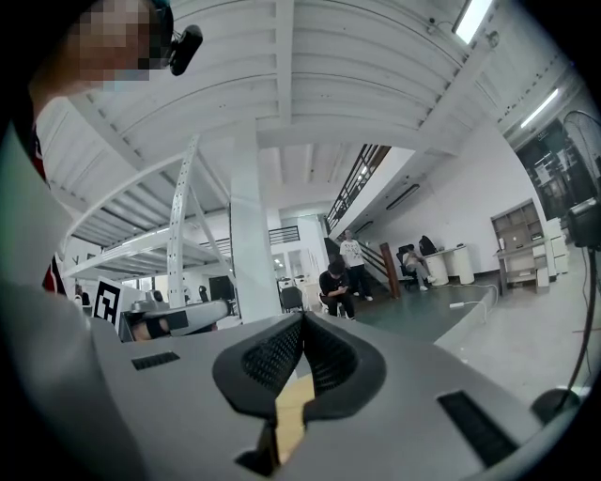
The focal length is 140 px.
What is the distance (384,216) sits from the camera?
4.681 meters

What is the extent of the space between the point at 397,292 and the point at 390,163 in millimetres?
2922

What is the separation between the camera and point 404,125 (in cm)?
149.0

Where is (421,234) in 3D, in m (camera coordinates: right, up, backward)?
(3.300, 0.231, -3.317)

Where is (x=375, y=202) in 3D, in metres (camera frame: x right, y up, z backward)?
(1.946, 1.093, -3.549)

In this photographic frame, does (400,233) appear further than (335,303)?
Yes

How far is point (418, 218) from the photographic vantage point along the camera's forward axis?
331.3cm

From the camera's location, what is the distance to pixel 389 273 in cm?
312.9

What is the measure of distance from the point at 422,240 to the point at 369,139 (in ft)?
9.040

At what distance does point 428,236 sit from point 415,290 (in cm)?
149.1

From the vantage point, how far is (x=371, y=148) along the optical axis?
316.4 cm

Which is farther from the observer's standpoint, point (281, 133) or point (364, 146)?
point (364, 146)

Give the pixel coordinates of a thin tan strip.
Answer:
(290,409)

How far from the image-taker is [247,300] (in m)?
0.815

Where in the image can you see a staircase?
(377, 259)

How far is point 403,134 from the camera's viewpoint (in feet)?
4.825

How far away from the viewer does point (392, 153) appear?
7.347 feet

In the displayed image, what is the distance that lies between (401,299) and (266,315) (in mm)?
3320

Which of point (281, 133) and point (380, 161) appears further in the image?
point (380, 161)
